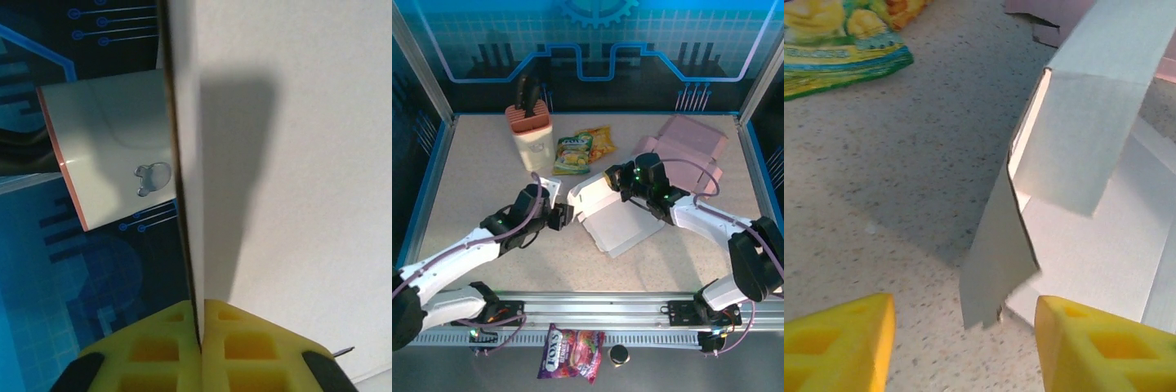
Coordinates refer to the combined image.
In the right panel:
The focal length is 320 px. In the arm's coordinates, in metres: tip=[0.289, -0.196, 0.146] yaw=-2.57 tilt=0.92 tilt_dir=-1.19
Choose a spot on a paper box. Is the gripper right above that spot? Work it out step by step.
Paper box: pixel (1091, 246)
Going straight down, the gripper lands at: (917, 327)
Error right in the picture: about 0.142 m
Error up in the picture: about 0.065 m
Picture right, in the arm's axes = (cos(yaw), sin(yaw)) = (cos(-2.57), sin(-2.57)) = (-0.841, -0.541)
Picture up, in the arm's axes = (-sin(yaw), cos(yaw)) = (0.541, -0.841)
Move = error right * picture right + error up * picture up = 0.142 * (-0.841, -0.541) + 0.065 * (0.541, -0.841) = (-0.084, -0.131) m
Goal = tip + move = (0.289, -0.196) + (-0.084, -0.131) = (0.205, -0.327) m
Length of the move = sqrt((-0.084)^2 + (-0.131)^2) = 0.156 m
Lined up (within 0.02 m)? 0.156 >= 0.02, so no
